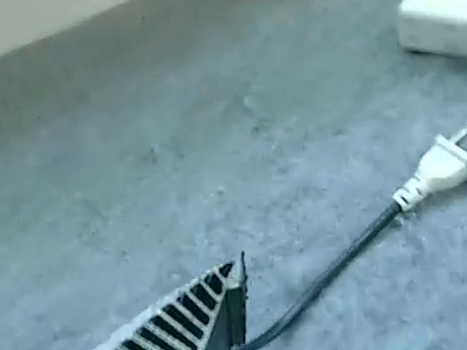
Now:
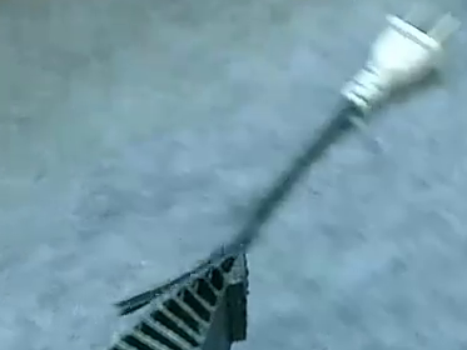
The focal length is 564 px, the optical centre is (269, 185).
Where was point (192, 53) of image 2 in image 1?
[261, 156]
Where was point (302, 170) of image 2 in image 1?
[350, 260]
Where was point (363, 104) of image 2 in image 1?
[406, 206]
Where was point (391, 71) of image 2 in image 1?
[433, 180]
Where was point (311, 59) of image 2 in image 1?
[364, 166]
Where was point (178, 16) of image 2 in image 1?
[251, 126]
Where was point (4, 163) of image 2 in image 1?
[93, 240]
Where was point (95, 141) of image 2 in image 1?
[173, 226]
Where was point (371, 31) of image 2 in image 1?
[417, 146]
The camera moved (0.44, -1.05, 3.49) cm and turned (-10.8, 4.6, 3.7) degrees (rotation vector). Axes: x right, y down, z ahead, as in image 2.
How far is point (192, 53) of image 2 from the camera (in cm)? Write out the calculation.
Match in image 1: (261, 156)
Lens distortion: small
Corrected for the turn = (261, 156) rotated by (10.8, -4.6, -3.7) degrees = (209, 49)
Disparity in x = 209 - 192 = 17 px
Pixels from centre = 209 - 269 = -60 px
Depth = (focal length * move right - pixels from centre * move ahead) / disparity = (564 * 0.44 - (-60) * 3.49) / 17 = (248.16 - (-209.4)) / 17 = 457.56 / 17 = 26.9 cm
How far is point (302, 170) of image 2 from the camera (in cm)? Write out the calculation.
Match in image 1: (350, 260)
Lens distortion: small
Corrected for the turn = (350, 260) rotated by (10.8, -4.6, -3.7) degrees = (305, 149)
Disparity in y = 149 - 170 = -21 px
Pixels from centre = 149 - 185 = -36 px
Depth = (focal length * move down - pixels from centre * move ahead) / disparity = (564 * (-1.05) - (-36) * 3.49) / (-21) = (-592.2 - (-125.64)) / (-21) = -466.56 / (-21) = 22.2 cm
